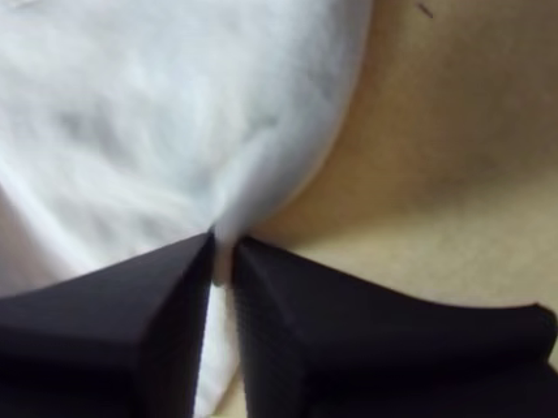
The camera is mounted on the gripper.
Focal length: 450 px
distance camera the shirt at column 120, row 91 It's 3.6 inches away.
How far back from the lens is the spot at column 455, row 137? 3.5 inches or so.
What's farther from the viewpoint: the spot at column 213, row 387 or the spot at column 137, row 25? That's the spot at column 213, row 387.
